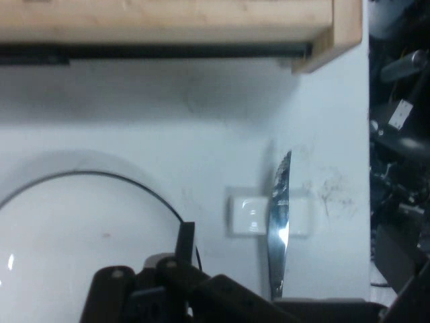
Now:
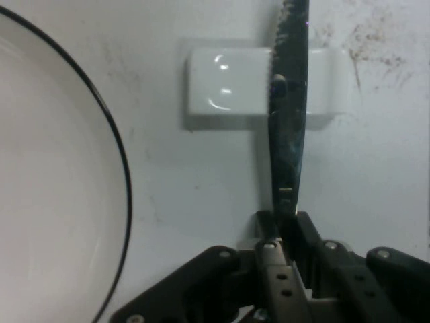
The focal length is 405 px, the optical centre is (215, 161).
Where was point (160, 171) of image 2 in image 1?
[211, 261]
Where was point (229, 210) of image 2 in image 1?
[251, 286]
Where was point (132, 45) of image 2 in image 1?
[199, 190]
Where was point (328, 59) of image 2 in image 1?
[309, 204]
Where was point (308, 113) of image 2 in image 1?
[298, 232]
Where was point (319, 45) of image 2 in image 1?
[304, 192]
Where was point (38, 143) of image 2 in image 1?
[143, 245]
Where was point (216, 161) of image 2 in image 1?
[244, 256]
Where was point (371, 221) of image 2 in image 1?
[335, 294]
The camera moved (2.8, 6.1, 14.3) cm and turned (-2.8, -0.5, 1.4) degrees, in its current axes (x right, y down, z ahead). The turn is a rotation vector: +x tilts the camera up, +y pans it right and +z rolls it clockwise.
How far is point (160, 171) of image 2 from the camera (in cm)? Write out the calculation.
In image 1: (211, 261)
Lens distortion: small
With the camera's turn undone = (211, 261) rotated by (2.8, 0.5, -1.4) degrees = (217, 240)
Shift in y = 240 - 171 = 69 px
Pixels from centre = 240 - 161 = 79 px
Depth = (focal length * move down - pixels from centre * move ahead) / shift = (405 * 6.1 - 79 * 14.3) / 69 = (2470.5 - 1129.7) / 69 = 1340.8 / 69 = 19.4 cm
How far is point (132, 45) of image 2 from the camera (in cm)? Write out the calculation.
In image 1: (199, 190)
Lens distortion: small
With the camera's turn undone = (199, 190) rotated by (2.8, 0.5, -1.4) degrees = (203, 170)
Shift in y = 170 - 45 = 125 px
Pixels from centre = 170 - 161 = 9 px
Depth = (focal length * move down - pixels from centre * move ahead) / shift = (405 * 6.1 - 9 * 14.3) / 125 = (2470.5 - 128.7) / 125 = 2341.8 / 125 = 18.7 cm
